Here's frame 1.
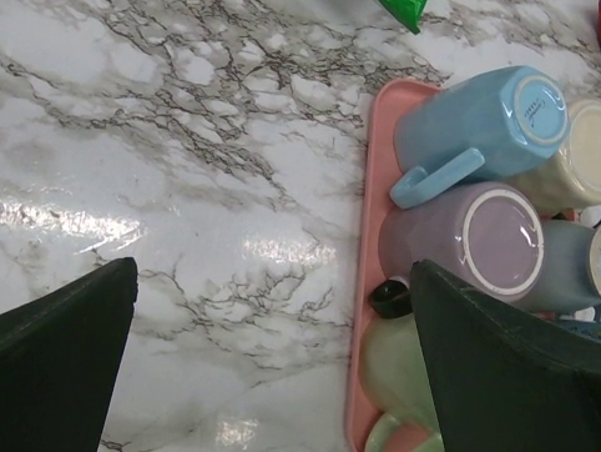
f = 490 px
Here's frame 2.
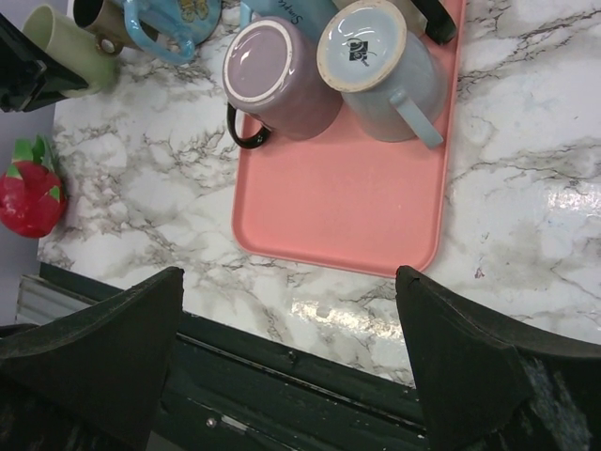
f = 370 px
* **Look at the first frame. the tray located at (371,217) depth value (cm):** 38.6
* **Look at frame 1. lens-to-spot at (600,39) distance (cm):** 51.3
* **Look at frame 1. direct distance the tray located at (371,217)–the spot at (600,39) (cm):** 35.0
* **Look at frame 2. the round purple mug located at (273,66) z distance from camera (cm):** 30.2
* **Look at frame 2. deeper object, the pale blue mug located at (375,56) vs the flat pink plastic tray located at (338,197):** flat pink plastic tray
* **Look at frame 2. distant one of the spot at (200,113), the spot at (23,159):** spot at (23,159)
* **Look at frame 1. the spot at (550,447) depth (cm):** 7.2
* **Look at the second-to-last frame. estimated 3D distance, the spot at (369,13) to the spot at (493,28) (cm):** 13.6
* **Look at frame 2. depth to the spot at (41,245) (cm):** 63.3
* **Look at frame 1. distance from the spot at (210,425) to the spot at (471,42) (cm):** 39.2
